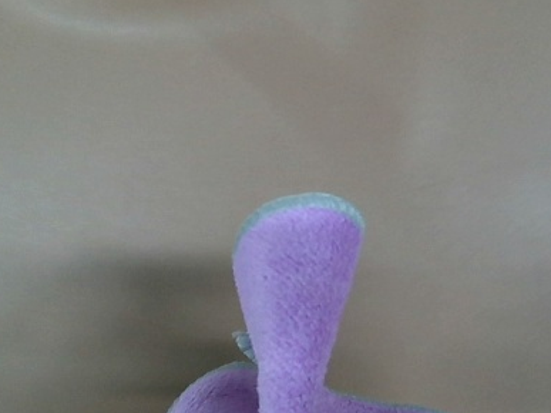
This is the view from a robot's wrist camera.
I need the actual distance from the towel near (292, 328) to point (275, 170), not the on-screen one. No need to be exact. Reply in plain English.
Measured in 3D, the distance from the towel near (292, 328) to point (275, 170) is 33cm.
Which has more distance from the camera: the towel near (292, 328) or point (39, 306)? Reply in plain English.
Between point (39, 306) and the towel near (292, 328), the object deeper in the scene is point (39, 306).
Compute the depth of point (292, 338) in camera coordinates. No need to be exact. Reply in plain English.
The z-distance from the camera to point (292, 338) is 15cm.
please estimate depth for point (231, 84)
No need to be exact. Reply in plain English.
Point (231, 84) sits 49cm from the camera.
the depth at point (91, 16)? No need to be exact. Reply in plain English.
The z-distance from the camera to point (91, 16) is 52cm.
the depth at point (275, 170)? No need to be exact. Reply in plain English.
From the viewpoint of this photo, point (275, 170) is 48cm away.
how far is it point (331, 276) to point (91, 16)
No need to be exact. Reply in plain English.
The distance from point (331, 276) to point (91, 16) is 44cm.
